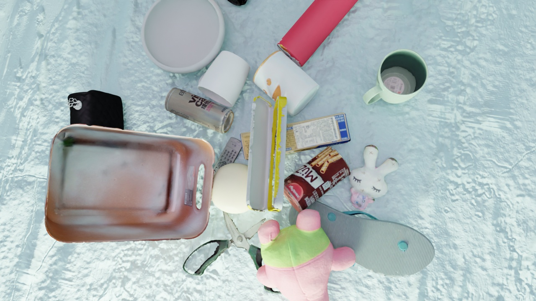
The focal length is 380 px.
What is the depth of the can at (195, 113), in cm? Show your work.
Edges: (166, 96), (232, 123)
Actual span ≈ 14.6 cm
Span in pixels = √((232 - 166)² + (123 - 96)²) = 71 px
Distance from the camera = focal length · actual span / span in pixels = 380 · 14.6 / 71 = 78.1 cm
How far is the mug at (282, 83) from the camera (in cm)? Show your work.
Edges: (262, 62), (308, 102)
Actual span ≈ 12.0 cm
Span in pixels = √((308 - 262)² + (102 - 62)²) = 61 px
Distance from the camera = focal length · actual span / span in pixels = 380 · 12.0 / 61 = 74.8 cm
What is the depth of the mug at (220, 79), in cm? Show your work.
Edges: (237, 55), (212, 99)
Actual span ≈ 10.5 cm
Span in pixels = √((237 - 212)² + (99 - 55)²) = 51 px
Distance from the camera = focal length · actual span / span in pixels = 380 · 10.5 / 51 = 78.2 cm
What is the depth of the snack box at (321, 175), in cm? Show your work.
Edges: (287, 199), (342, 158)
Actual span ≈ 13.0 cm
Span in pixels = √((342 - 287)² + (199 - 158)²) = 69 px
Distance from the camera = focal length · actual span / span in pixels = 380 · 13.0 / 69 = 71.6 cm
